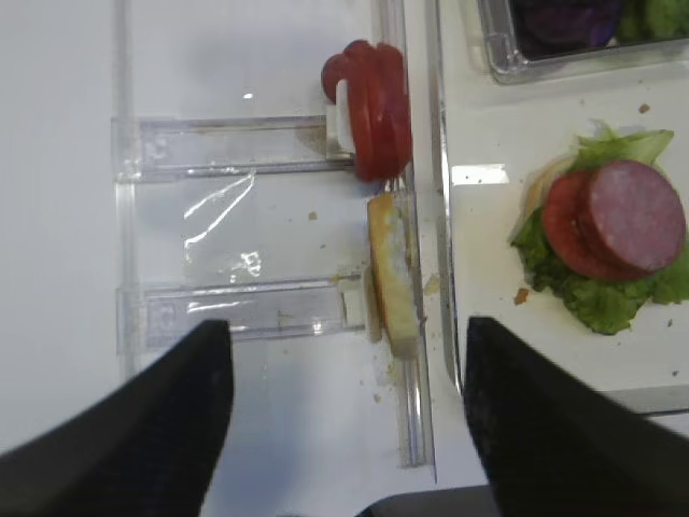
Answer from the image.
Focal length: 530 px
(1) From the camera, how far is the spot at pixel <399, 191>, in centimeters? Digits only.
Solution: 33.9
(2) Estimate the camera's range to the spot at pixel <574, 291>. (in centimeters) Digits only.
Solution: 31.9
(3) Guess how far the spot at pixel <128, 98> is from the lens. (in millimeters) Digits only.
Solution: 333
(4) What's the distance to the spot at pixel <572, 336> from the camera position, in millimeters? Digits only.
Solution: 341
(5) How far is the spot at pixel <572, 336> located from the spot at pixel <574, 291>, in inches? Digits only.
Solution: 1.5
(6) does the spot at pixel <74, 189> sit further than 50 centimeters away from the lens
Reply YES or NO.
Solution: NO
